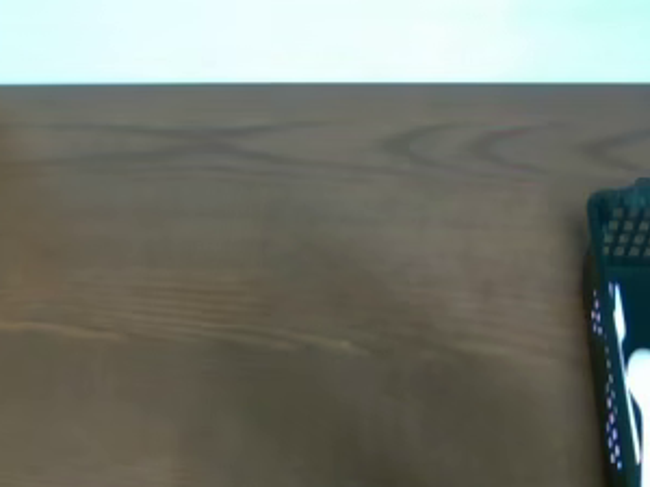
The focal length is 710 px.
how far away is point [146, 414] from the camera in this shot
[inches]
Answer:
About 22.5 inches.
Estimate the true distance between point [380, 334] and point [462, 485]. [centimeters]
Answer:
About 14.5 centimeters.
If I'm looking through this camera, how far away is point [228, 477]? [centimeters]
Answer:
About 53.3 centimeters.
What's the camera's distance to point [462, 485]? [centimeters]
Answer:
About 51.9 centimeters.
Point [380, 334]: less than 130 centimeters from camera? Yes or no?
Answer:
Yes.
